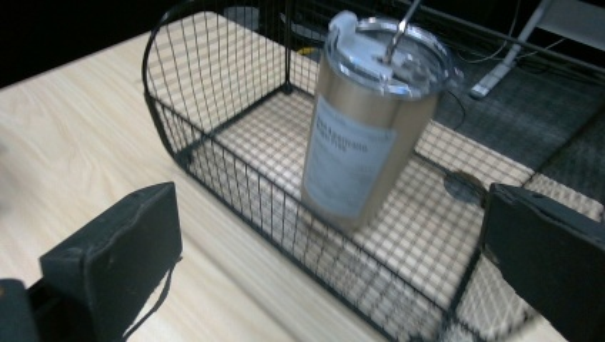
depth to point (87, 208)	0.31 m.
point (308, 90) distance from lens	0.45 m.
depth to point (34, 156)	0.35 m.
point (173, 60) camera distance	0.48 m.
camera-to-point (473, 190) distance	0.35 m.
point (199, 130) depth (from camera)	0.25 m.
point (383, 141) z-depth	0.21 m.
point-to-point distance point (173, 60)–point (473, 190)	0.46 m.
